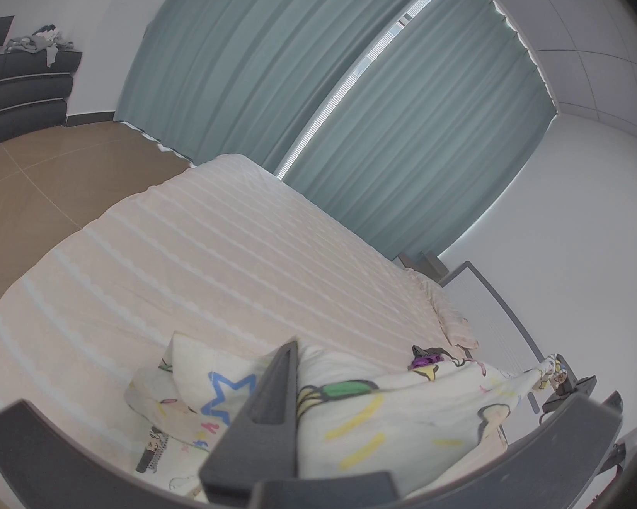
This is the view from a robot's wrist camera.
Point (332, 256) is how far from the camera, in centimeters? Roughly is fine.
From where the picture was taken, point (332, 256) is about 84 cm away.
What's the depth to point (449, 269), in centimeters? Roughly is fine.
Point (449, 269) has a depth from the camera of 175 cm.
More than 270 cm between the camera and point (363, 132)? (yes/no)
no
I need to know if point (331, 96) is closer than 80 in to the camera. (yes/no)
yes
